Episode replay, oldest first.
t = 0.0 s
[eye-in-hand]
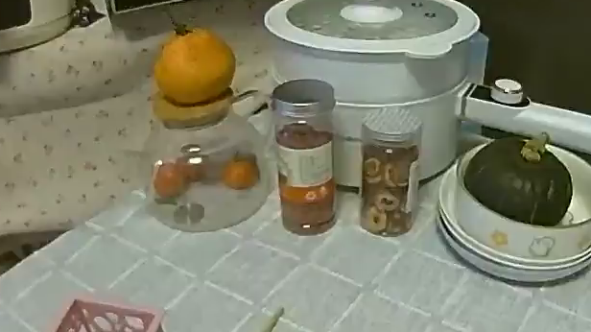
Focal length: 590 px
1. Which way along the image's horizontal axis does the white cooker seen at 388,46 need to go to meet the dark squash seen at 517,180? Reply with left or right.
right
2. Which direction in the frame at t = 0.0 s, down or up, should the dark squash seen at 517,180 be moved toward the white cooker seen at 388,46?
up
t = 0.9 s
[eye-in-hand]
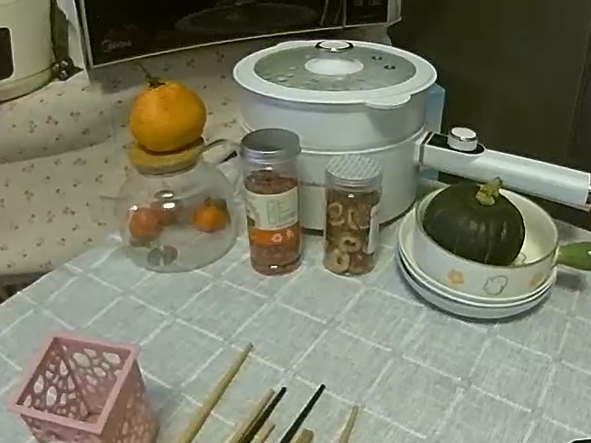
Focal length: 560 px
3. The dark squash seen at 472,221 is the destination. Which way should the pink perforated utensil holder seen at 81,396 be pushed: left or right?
right
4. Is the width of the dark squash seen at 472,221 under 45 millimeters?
no
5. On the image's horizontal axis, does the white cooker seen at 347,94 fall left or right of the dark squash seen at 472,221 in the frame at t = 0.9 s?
left
